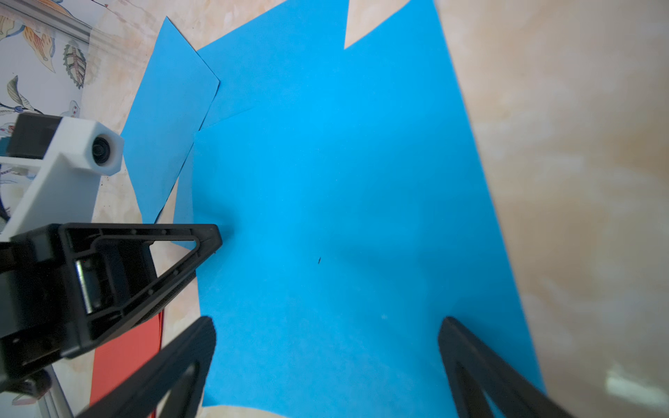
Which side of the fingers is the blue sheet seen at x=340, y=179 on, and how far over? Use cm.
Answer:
Around 0.6 cm right.
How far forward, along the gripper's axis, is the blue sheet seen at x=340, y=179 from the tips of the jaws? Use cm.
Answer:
Approximately 6.0 cm.
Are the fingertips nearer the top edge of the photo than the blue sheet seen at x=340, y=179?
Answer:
No.
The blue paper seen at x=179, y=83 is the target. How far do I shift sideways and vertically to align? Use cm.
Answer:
Needs 16.6 cm left and 8.3 cm up to point at the blue paper seen at x=179, y=83.
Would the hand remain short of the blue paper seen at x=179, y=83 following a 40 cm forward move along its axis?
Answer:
No
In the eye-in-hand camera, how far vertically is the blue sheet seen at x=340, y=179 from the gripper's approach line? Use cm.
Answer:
Approximately 4.0 cm up.
